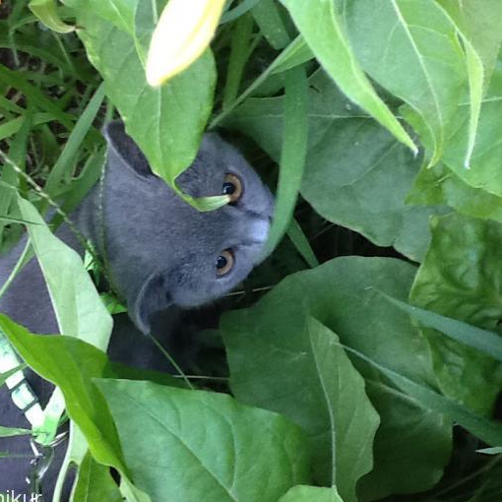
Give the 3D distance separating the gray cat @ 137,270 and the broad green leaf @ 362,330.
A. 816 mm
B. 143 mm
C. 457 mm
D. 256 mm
B. 143 mm
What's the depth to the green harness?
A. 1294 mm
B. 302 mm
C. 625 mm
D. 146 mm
C. 625 mm
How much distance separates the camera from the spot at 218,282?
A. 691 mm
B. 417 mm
A. 691 mm
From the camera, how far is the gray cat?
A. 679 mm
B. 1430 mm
A. 679 mm
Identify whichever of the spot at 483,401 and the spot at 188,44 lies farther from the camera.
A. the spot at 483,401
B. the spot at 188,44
A. the spot at 483,401
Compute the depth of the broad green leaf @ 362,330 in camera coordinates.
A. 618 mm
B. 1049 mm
A. 618 mm
